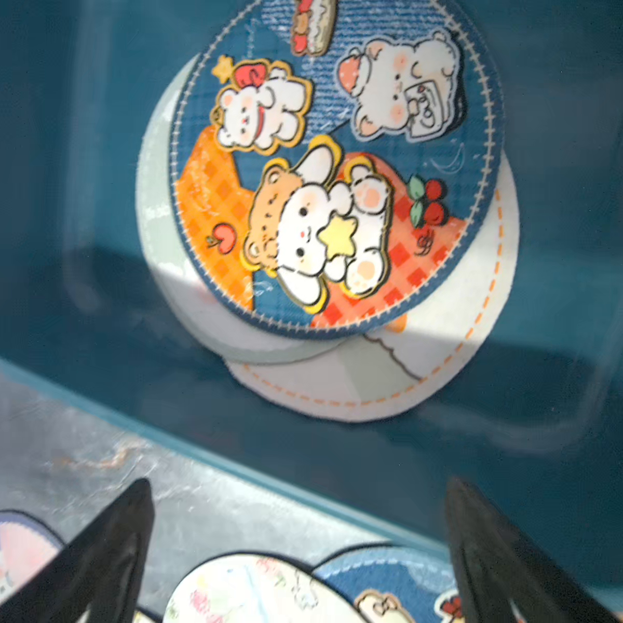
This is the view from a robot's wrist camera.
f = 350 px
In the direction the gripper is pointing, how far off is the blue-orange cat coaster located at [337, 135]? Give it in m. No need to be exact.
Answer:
approx. 0.13 meters
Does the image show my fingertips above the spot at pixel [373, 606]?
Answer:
yes
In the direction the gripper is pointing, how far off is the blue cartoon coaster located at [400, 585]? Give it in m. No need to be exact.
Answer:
approx. 0.05 meters
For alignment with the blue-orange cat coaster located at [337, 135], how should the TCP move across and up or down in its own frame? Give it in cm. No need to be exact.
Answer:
right 2 centimeters, up 8 centimeters
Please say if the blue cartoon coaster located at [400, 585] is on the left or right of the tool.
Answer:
right
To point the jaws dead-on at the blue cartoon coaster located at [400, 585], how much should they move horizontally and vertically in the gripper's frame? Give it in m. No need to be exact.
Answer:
right 0.06 meters, down 0.13 meters
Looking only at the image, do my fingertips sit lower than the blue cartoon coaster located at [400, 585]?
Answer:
no
